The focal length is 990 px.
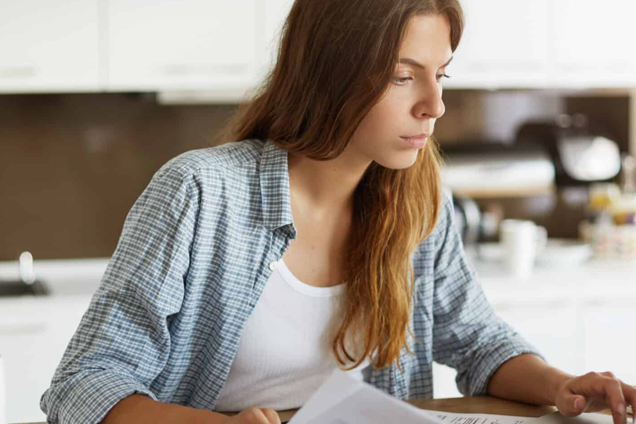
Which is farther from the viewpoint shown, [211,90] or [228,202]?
[211,90]

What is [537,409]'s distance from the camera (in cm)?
137

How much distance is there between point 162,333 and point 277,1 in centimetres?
198

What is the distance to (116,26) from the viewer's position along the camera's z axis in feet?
9.82

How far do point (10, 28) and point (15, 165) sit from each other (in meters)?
0.52

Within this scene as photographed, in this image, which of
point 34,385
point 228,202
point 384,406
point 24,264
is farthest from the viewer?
point 24,264

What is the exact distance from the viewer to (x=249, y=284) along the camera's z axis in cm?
144

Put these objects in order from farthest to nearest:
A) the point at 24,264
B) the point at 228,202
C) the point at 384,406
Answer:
the point at 24,264
the point at 228,202
the point at 384,406

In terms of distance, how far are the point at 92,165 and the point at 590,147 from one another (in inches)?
68.7

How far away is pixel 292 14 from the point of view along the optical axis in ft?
4.93

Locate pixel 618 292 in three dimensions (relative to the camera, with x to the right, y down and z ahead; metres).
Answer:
(0.94, 0.25, 3.14)

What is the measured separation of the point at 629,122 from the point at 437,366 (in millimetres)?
1312

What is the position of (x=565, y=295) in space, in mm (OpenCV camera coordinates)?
(766, 260, 3093)

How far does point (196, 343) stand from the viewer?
1.43 metres

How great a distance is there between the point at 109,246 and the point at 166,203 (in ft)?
6.77

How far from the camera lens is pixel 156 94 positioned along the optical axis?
10.6 ft

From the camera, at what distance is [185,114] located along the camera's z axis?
3.37 metres

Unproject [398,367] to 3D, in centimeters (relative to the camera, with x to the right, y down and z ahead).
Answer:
(13, 25, 158)

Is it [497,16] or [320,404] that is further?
[497,16]

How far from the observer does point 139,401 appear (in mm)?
1165

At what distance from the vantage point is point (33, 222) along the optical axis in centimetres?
328

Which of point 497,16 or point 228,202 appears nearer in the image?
point 228,202

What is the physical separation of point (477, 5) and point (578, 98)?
0.67 meters
